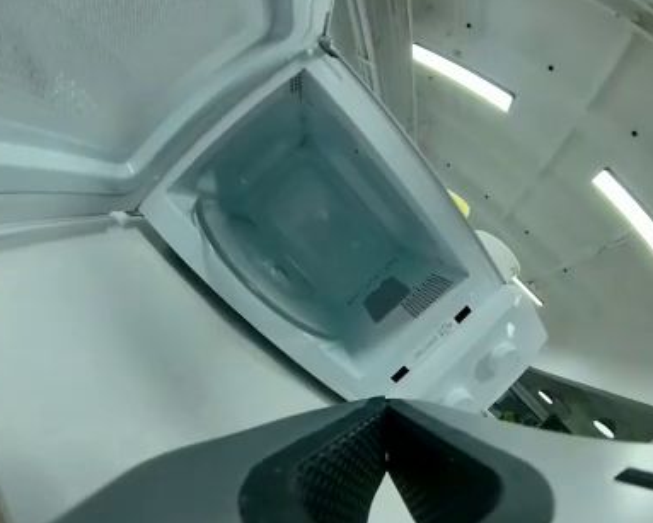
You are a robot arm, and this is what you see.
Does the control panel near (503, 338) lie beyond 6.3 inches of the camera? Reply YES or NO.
YES
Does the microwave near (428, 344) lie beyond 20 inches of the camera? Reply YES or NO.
NO
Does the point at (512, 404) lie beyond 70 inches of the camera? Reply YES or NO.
YES
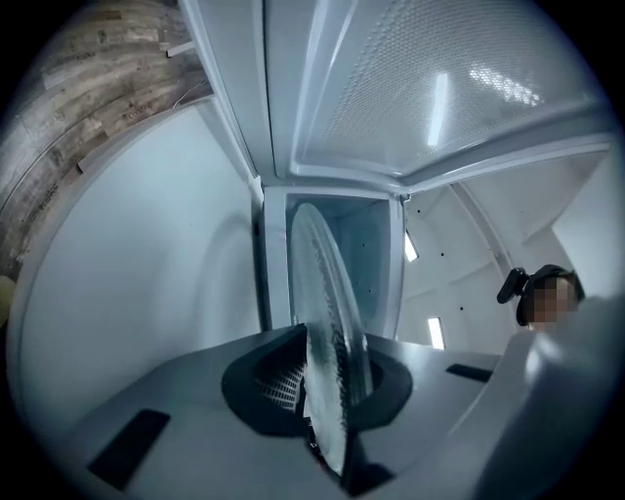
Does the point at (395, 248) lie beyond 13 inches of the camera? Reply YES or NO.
NO
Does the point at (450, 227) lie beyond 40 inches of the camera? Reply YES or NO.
YES
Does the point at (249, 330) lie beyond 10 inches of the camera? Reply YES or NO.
NO
